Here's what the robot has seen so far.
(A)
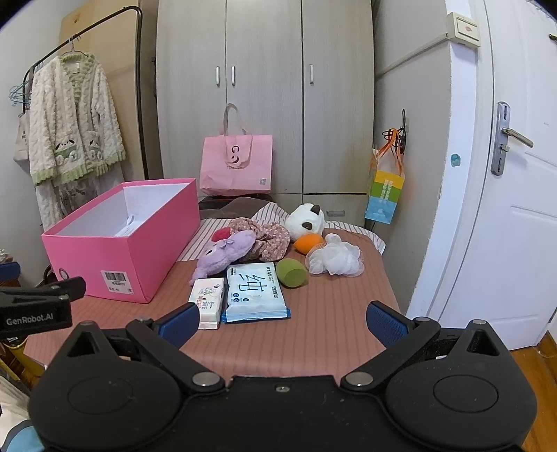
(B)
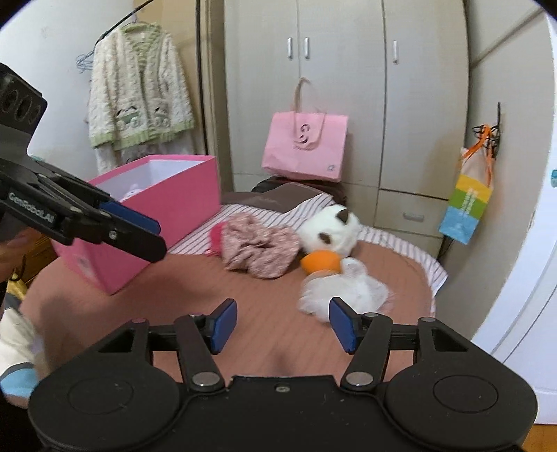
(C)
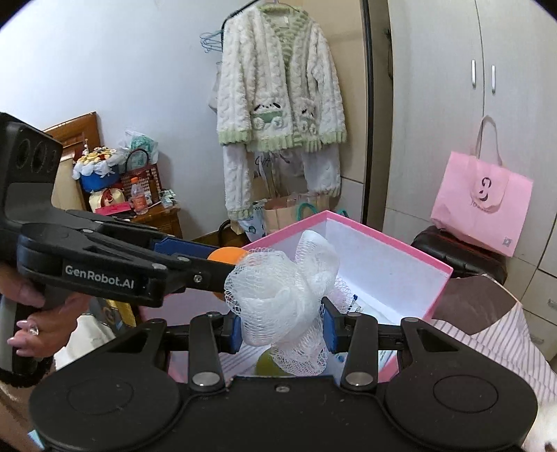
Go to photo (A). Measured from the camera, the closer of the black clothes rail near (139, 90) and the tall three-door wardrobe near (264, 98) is the black clothes rail.
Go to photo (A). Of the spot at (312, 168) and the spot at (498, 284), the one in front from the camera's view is the spot at (498, 284).
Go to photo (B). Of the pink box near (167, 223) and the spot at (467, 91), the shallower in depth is the pink box near (167, 223).
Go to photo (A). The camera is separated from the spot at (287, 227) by 48.9 centimetres.
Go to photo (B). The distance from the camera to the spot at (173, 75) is 102.1 centimetres.
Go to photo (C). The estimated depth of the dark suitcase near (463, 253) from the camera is 67.6 centimetres.
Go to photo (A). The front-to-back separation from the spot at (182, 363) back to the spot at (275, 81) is 94.8 centimetres.
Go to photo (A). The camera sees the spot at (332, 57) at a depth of 95.4 centimetres.
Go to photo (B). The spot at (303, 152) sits 94.7 centimetres from the camera.
